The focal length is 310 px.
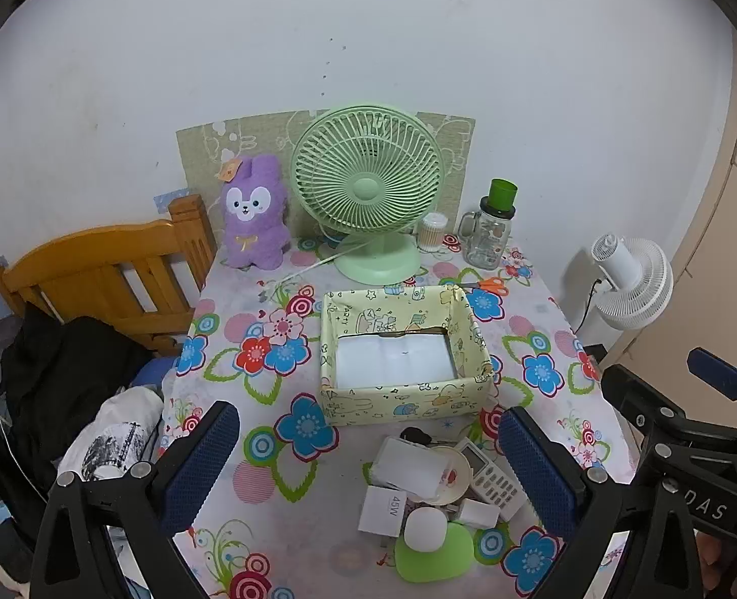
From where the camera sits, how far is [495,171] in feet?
2.030

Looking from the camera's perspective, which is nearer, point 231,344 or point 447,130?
point 231,344

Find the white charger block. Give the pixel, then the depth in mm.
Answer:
(380, 511), 280 mm

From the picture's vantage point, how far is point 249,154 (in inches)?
20.98

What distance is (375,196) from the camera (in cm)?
40.7

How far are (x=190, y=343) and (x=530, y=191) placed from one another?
803mm

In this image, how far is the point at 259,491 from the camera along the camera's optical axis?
1.012 ft

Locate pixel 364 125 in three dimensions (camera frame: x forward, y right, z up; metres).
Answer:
(0.348, -0.005, 0.219)

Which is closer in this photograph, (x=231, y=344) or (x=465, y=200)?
(x=231, y=344)

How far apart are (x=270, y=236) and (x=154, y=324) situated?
20.07 inches

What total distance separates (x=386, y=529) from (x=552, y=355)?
392 millimetres

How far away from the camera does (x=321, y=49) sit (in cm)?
41.1

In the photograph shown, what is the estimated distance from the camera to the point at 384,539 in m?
0.276

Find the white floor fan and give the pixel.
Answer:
(633, 280)

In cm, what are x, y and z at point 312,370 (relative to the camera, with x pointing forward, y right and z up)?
(43.9, -8.1, -10.3)

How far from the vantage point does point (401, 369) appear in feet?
1.443

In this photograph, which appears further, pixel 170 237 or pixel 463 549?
pixel 170 237

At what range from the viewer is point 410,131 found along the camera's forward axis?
1.160 feet

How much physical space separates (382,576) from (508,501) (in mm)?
171

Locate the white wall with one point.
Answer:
(364, 37)
